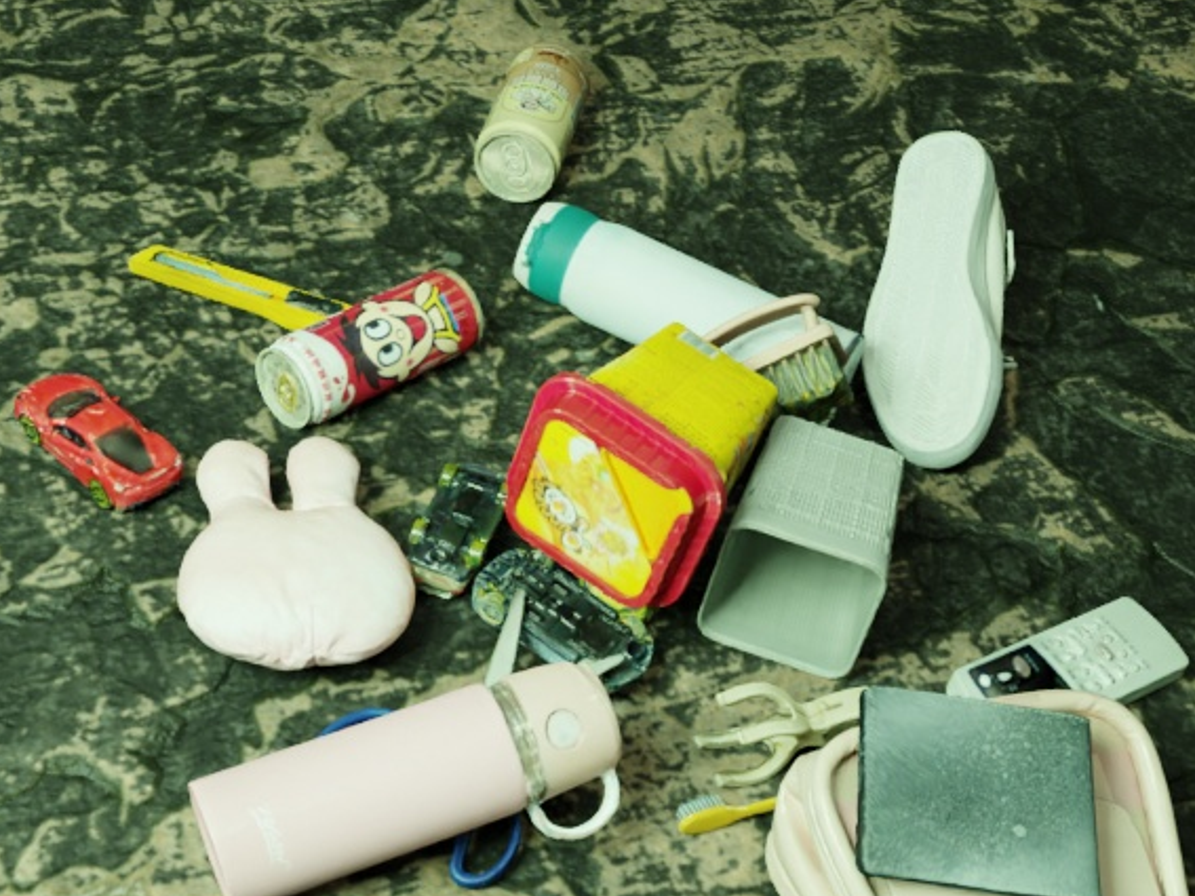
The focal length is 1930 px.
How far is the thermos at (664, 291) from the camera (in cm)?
121.4
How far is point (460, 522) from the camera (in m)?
1.05
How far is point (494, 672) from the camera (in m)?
0.97
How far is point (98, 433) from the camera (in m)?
1.05
